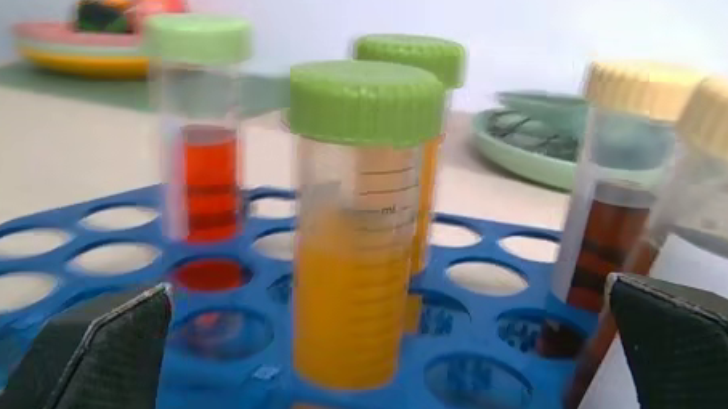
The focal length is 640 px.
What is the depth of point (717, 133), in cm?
12.3
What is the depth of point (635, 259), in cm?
14.9
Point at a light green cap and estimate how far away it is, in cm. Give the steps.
Location: (347, 101)
Endpoints: (291, 100), (443, 106)
Size in pixels = √((443 − 291)² + (106 − 100)²) = 152 px
Physical size ≈ 3.3 cm
Depth = focal length × physical size / size in pixels = 640 × 3.3 / 152 = 13.9 cm
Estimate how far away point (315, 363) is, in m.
0.164
